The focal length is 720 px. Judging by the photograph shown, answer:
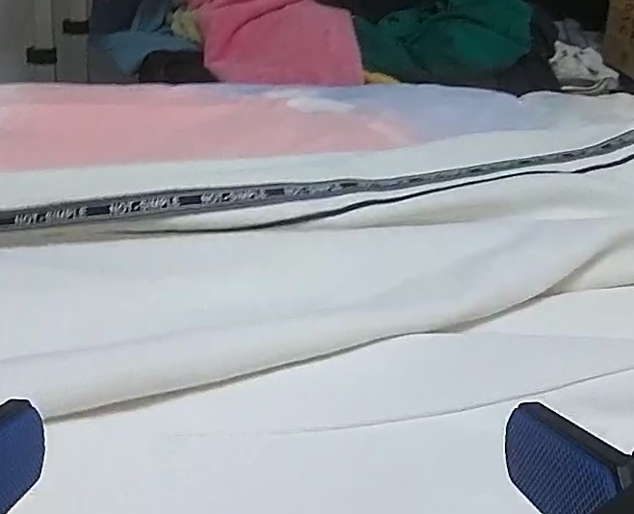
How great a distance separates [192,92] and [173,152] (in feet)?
0.357

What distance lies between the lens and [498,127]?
664mm

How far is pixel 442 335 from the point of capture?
0.386m

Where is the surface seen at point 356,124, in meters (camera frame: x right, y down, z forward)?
(0.035, -0.114, 0.623)

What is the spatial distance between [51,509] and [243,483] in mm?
79

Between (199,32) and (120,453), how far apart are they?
121.0cm

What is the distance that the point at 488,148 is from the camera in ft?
1.927

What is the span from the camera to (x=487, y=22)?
4.165 ft

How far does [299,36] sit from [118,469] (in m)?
1.138

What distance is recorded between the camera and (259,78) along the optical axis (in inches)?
49.21

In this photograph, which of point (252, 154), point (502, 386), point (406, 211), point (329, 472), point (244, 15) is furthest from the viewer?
point (244, 15)

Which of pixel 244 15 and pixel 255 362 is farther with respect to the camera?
pixel 244 15

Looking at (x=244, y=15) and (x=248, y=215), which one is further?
(x=244, y=15)

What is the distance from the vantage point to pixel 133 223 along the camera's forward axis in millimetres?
430

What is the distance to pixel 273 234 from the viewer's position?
43.4cm

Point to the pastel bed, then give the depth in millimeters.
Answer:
(174,129), 593 millimeters

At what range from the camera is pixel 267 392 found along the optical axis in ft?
1.106

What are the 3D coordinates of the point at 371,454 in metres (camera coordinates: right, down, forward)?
(0.024, 0.087, 0.311)
